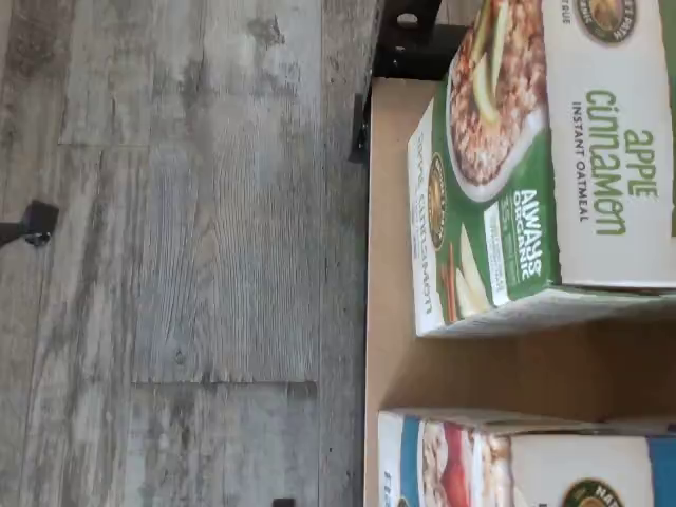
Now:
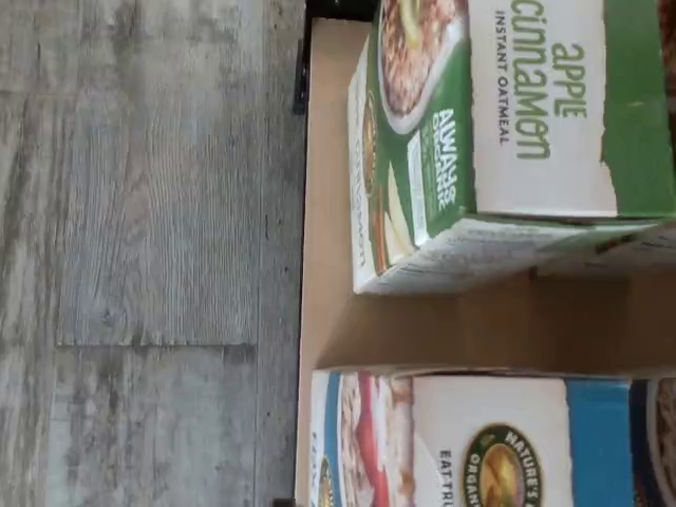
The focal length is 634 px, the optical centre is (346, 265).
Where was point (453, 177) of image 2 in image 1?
[538, 252]
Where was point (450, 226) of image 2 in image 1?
[534, 294]
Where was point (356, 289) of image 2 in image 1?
[419, 333]
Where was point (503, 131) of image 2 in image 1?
[582, 210]
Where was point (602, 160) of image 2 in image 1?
[673, 235]
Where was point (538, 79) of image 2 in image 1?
[612, 163]
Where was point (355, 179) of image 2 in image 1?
[419, 230]
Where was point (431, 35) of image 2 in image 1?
[510, 120]
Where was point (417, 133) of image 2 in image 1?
[495, 204]
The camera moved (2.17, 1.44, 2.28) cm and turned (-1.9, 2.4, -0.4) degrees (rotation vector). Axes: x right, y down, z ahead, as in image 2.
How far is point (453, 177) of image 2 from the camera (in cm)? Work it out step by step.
In image 1: (538, 252)
Lens distortion: small
With the camera's turn undone = (538, 252) rotated by (1.9, -2.4, 0.4) degrees = (510, 232)
Disparity in x = 510 - 453 = 57 px
Pixels from centre = 510 - 346 = 164 px
Depth = (focal length · move right - pixels from centre · move ahead) / disparity = (634 · 2.17 - 164 · 2.28) / 57 = (1375.78 - 373.92) / 57 = 1001.86 / 57 = 17.6 cm
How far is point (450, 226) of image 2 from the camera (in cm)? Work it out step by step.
In image 1: (534, 294)
Lens distortion: small
With the camera's turn undone = (534, 294) rotated by (1.9, -2.4, 0.4) degrees = (505, 274)
Disparity in x = 505 - 450 = 55 px
Pixels from centre = 505 - 346 = 159 px
Depth = (focal length · move right - pixels from centre · move ahead) / disparity = (634 · 2.17 - 159 · 2.28) / 55 = (1375.78 - 362.52) / 55 = 1013.26 / 55 = 18.4 cm
